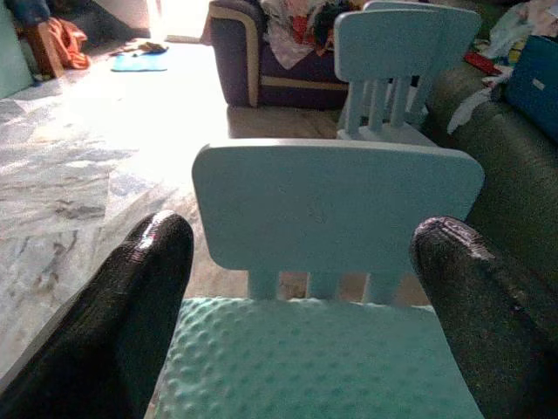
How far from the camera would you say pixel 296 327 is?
17.98 inches

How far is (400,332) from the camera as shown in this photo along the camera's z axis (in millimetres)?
464

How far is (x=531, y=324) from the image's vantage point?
0.204 ft

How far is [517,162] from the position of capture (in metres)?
0.917

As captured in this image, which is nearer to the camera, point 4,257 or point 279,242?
point 279,242

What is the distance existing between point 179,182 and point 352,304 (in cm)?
109.0

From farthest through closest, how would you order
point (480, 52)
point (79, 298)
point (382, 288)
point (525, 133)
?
point (480, 52)
point (525, 133)
point (382, 288)
point (79, 298)

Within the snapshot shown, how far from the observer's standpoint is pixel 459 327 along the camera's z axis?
8.3 centimetres

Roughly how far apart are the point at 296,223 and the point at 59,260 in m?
0.982

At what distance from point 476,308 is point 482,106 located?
4.059ft

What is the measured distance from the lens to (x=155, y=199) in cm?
135.1

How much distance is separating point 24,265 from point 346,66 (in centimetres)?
115.7

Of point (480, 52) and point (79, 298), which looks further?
point (480, 52)

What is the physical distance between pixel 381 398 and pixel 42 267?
1108 millimetres

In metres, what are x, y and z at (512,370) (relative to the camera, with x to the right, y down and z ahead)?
(0.043, 0.030, 0.066)

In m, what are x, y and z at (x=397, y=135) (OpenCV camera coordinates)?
(0.385, -0.248, 1.202)

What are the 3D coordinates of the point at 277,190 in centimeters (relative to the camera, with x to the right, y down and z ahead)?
(-0.7, -2.3, 44.3)

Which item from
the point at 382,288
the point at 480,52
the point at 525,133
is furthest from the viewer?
the point at 480,52

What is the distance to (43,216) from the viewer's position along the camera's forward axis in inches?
49.51

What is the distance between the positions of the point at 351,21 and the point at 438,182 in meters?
0.723

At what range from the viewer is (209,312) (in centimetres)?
48.1

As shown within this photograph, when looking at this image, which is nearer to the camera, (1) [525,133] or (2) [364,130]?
(1) [525,133]

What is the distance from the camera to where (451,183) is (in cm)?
44.0
